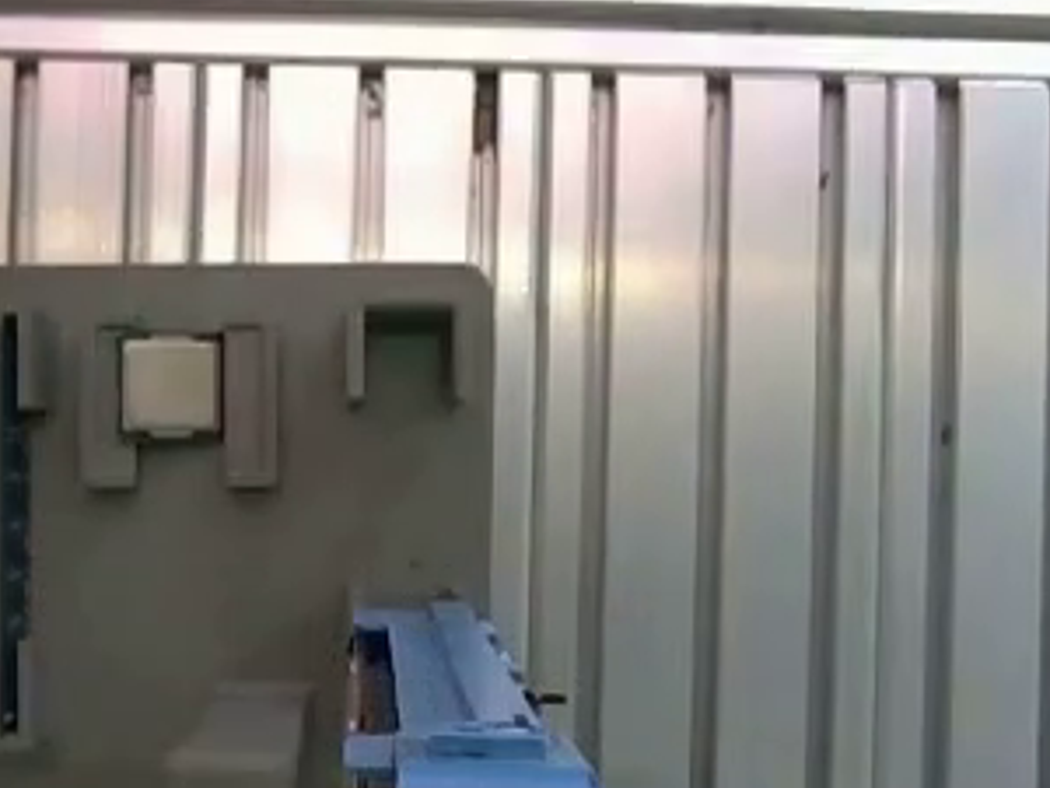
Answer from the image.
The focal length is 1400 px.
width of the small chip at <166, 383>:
3.2cm.
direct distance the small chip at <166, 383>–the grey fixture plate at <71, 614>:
8.5cm.
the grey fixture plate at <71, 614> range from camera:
46.9cm.
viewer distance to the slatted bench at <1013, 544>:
47.7cm.
